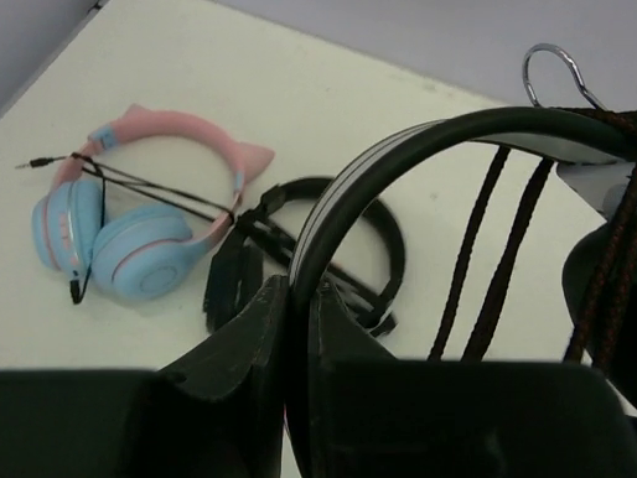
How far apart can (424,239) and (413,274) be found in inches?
1.59

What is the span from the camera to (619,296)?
0.128 metres

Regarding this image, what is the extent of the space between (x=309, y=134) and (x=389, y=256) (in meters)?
0.167

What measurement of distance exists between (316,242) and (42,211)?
0.356m

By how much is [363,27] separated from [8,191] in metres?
0.424

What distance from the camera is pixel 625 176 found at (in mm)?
136

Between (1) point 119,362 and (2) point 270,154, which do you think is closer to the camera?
(1) point 119,362

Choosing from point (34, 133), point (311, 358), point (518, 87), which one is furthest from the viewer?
point (518, 87)

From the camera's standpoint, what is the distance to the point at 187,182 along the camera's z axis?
49.4 centimetres

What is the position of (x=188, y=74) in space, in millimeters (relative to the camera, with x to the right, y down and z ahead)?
(-151, -192, 561)

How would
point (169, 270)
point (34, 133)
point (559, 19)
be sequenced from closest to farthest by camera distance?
point (169, 270) < point (559, 19) < point (34, 133)

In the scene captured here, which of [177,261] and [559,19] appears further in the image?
[559,19]

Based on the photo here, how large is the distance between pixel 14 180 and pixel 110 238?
18.4cm

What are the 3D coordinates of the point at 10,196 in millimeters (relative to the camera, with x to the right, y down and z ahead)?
(-309, -43, 481)

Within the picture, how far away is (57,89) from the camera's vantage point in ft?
1.773

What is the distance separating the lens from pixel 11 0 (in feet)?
1.728

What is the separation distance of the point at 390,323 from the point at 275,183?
0.189 m

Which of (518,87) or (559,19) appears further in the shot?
(518,87)

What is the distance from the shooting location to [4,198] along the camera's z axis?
0.479 meters

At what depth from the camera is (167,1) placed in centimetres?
61.1

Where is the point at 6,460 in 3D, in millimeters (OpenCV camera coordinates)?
(-21, 15, 32)

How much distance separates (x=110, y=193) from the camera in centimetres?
46.8

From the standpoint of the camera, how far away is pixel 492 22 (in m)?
0.496
